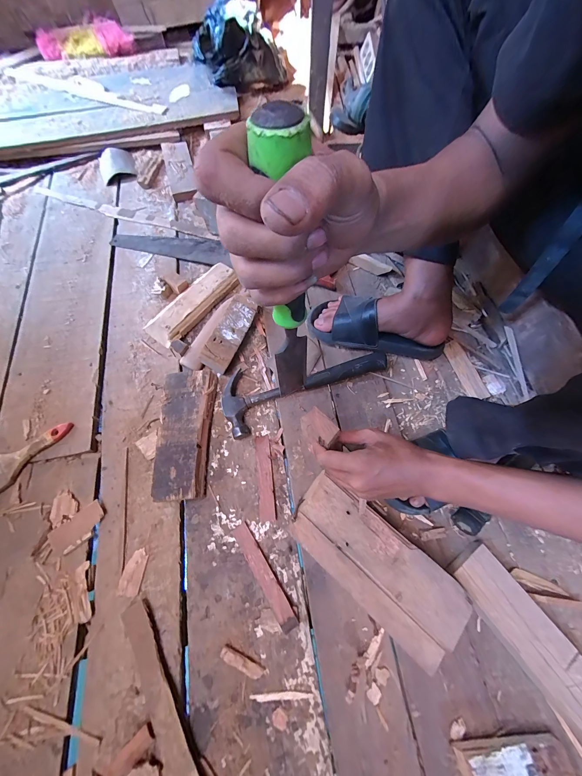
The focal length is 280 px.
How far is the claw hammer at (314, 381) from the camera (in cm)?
53.4
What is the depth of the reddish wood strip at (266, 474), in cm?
46.8
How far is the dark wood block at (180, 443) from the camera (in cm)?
48.9
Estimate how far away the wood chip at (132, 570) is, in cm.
42.3
